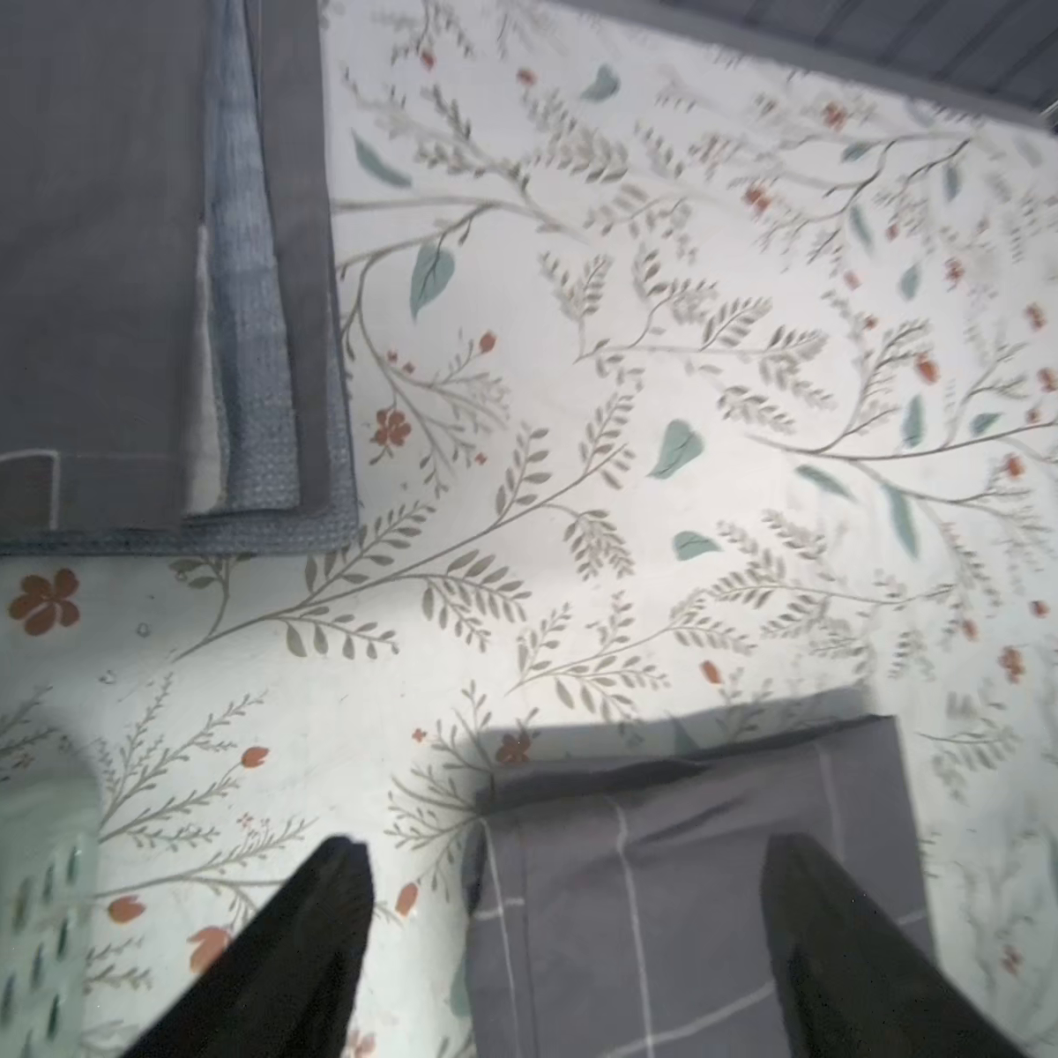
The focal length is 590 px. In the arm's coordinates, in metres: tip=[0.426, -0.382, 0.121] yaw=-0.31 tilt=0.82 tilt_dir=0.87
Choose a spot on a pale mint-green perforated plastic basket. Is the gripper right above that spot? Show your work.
Pale mint-green perforated plastic basket: at (11, 835)
Spot straight below the gripper: (436, 783)
Offset right in the picture ≈ -0.081 m
Offset up in the picture ≈ 0.004 m
Picture right, in the arm's axes = (cos(yaw), sin(yaw)) = (cos(-0.31), sin(-0.31)) = (0.952, -0.305)
Picture up, in the arm's axes = (-sin(yaw), cos(yaw)) = (0.305, 0.952)
Move = offset right · picture right + offset up · picture up = -0.081 · (0.952, -0.305) + 0.004 · (0.305, 0.952) = (-0.076, 0.029) m
New position = tip + move = (0.426, -0.382) + (-0.076, 0.029) = (0.350, -0.353) m
Length of the move = √((-0.076)² + 0.029²) = 0.081 m
Lined up (within 0.02 m)? 0.081 ≥ 0.02, so no
